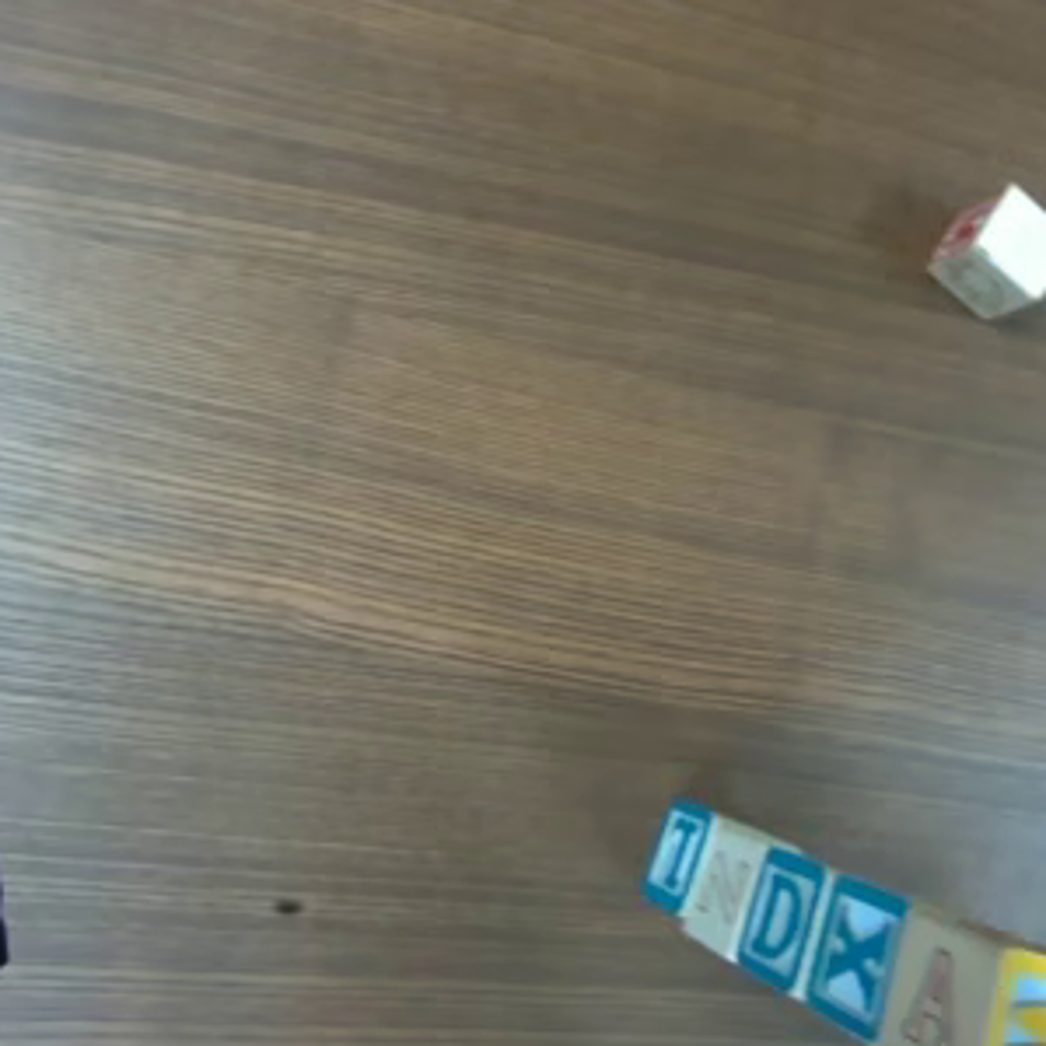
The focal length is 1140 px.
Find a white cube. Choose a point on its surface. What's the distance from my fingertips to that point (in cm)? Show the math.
Where the fingertips would meet: pixel (540, 845), depth ≈ 9.5 cm
White cube: pixel (1005, 250), depth ≈ 37.8 cm
Ahead = object depth - fingertip depth = 37.8 - 9.5 = 28.3 cm
Right of the fingertips ≈ 15.3 cm
Down from the fingertips ≈ -9.8 cm
Distance = sqrt(ahead^2 + right^2 + down^2) = sqrt(28.3^2 + 15.3^2 + (-9.8)^2) = 33.6 cm
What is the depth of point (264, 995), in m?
0.31
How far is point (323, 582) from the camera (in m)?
0.33
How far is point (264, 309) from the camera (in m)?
0.34
